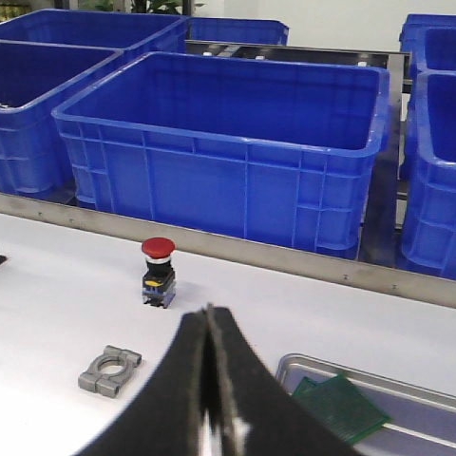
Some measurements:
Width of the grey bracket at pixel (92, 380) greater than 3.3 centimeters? yep
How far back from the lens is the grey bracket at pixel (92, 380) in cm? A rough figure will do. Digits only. 43
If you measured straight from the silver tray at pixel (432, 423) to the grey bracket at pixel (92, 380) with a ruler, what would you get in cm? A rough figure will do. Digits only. 30
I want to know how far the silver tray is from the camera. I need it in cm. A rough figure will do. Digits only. 41
